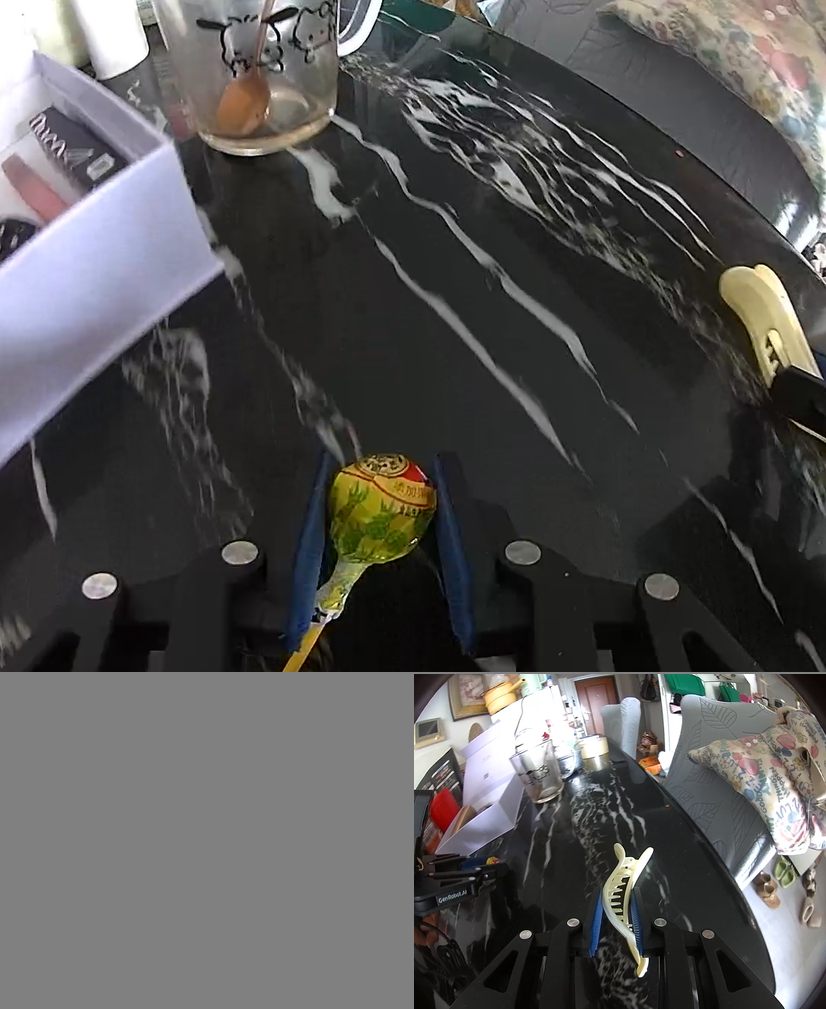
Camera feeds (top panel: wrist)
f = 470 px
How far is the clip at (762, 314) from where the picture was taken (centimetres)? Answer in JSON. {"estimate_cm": 15.4}
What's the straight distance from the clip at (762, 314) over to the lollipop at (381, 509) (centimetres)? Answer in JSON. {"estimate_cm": 16.8}
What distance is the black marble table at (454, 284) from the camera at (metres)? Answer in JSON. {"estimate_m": 0.166}
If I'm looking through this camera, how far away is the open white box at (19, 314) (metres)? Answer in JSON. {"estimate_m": 0.098}
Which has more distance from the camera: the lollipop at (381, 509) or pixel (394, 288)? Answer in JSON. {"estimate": "pixel (394, 288)"}
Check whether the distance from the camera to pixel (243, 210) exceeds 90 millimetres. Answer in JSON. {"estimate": true}
